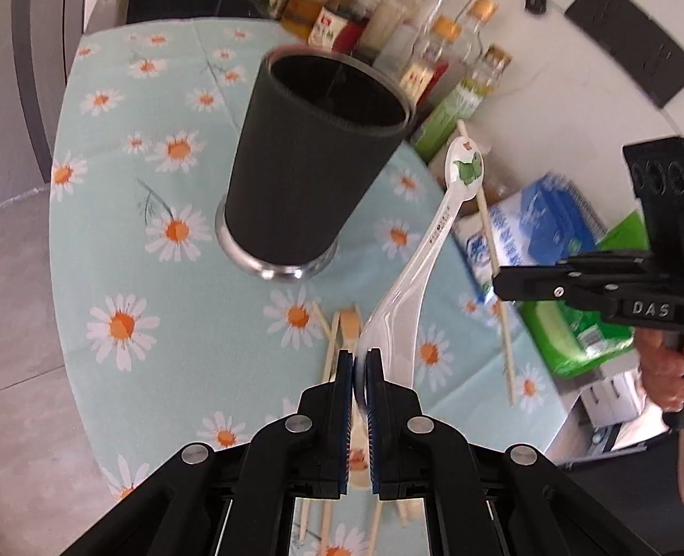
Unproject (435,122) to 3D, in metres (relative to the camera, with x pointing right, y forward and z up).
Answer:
(0.130, 0.422, 0.221)

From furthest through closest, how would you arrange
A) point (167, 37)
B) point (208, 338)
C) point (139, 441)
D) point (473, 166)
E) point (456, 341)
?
point (167, 37)
point (456, 341)
point (208, 338)
point (139, 441)
point (473, 166)

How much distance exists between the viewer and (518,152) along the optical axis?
393mm

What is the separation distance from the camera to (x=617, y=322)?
125 millimetres

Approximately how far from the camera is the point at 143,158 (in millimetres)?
289

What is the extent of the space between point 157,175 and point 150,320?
0.500 ft

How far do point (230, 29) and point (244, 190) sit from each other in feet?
1.64

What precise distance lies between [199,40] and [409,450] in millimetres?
629

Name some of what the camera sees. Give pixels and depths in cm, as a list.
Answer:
- daisy tablecloth [145,251]: 25.2 cm
- black utensil cup [307,160]: 18.3 cm
- white ceramic spoon [436,235]: 14.5 cm

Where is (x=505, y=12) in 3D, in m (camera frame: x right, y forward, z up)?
(0.224, 0.316, 0.379)

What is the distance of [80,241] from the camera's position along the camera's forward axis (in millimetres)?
227

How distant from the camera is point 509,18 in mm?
314

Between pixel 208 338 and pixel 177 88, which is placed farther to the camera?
pixel 177 88

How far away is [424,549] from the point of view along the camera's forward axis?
0.706ft

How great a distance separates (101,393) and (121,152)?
0.802 feet

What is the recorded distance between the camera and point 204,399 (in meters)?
0.22

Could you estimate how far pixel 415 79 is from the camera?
1.231 ft

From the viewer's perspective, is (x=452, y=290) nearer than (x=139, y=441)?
No
